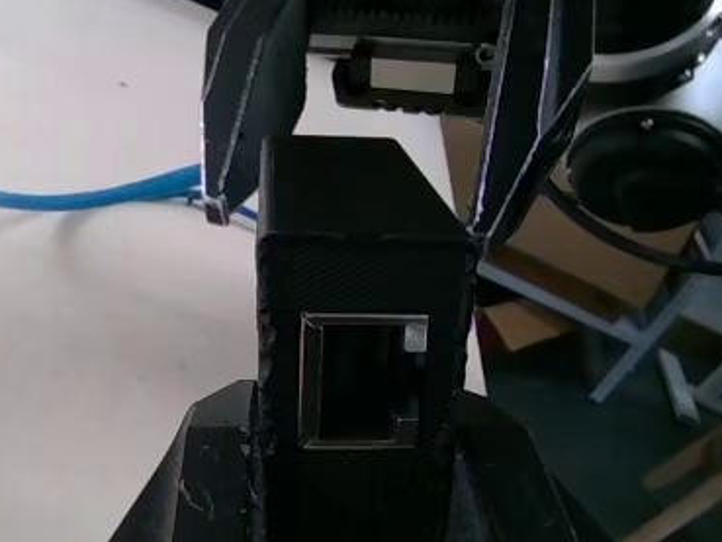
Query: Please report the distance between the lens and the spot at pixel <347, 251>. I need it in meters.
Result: 0.076m
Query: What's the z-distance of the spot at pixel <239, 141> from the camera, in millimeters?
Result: 121mm
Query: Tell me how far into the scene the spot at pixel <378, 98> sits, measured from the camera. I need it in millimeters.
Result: 197mm
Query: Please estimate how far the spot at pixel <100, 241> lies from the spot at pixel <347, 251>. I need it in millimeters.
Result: 303mm
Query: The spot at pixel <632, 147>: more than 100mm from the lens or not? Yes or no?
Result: yes
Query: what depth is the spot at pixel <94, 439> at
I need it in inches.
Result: 10.3in
